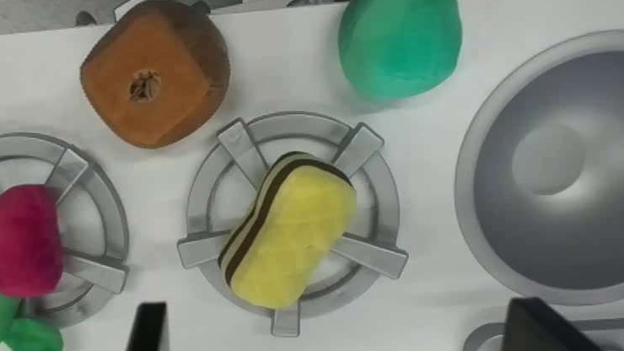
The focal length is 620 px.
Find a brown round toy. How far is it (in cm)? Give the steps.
Position in the image: (158, 72)
Opposite edges: (100, 117), (217, 28)
Size in the image = sqrt((217 - 100)^2 + (117 - 28)^2) = 147 px
True size ≈ 8.5 cm
Distance = focal length * true size / size in the image = 620 * 8.5 / 147 = 35.9 cm
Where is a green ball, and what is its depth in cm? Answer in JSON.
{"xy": [401, 35], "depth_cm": 32.1}
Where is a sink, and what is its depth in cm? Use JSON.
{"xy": [608, 240], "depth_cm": 39.4}
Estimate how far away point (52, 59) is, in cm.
39.0
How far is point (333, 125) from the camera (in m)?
0.380
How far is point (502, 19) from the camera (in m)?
0.369
